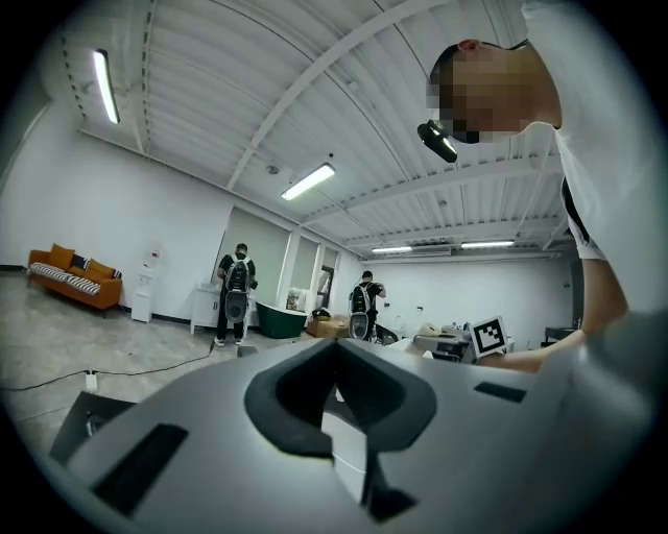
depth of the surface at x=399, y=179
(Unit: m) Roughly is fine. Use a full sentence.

The surface at x=399, y=179 has a depth from the camera of 2.12 metres.

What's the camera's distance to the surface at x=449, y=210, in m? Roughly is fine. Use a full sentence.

The distance between the lens and the surface at x=449, y=210 is 2.46 metres.

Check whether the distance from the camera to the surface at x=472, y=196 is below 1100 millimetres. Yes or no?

No.

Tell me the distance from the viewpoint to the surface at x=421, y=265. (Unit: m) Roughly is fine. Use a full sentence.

In this image, the depth of the surface at x=421, y=265 is roughly 4.17 metres.

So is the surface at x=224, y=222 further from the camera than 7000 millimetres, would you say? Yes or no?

No.

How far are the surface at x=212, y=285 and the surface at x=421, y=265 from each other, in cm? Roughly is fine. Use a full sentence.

The direct distance between the surface at x=212, y=285 and the surface at x=421, y=265 works out to 507 centimetres.

